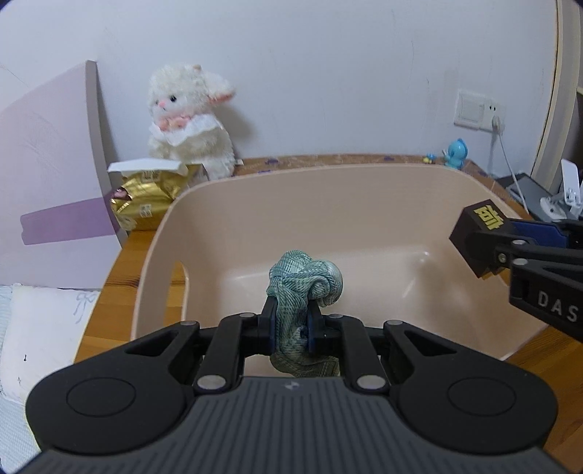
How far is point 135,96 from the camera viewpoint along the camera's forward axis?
0.437m

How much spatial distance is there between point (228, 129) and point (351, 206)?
14.19 inches

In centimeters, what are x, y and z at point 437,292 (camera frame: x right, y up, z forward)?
(16.3, -6.1, 27.1)

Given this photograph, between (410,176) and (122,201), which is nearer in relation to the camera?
(410,176)

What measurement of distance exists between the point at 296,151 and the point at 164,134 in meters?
0.278

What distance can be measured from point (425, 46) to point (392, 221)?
43.1 cm

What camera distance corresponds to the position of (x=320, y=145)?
1.822ft

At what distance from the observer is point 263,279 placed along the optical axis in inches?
11.70

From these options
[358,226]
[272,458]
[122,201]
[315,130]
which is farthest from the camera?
[315,130]

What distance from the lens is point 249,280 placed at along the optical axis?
0.297 meters

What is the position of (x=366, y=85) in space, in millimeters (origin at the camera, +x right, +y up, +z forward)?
(149, 308, 475)

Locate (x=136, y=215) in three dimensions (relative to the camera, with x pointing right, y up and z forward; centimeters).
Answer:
(-23.1, 3.4, 35.5)

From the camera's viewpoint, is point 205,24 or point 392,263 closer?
point 392,263

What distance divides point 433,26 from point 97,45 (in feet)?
2.297

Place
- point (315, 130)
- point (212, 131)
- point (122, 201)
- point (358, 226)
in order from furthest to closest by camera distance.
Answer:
point (315, 130) → point (212, 131) → point (122, 201) → point (358, 226)

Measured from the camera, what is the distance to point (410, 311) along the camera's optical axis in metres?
0.258

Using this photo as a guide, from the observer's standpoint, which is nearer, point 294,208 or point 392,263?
point 294,208

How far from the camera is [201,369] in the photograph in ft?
0.212

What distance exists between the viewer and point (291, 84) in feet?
1.535

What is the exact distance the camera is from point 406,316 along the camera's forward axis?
253 millimetres

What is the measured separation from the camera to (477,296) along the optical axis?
236 mm

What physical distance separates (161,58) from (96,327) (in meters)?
0.480

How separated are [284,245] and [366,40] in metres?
0.435
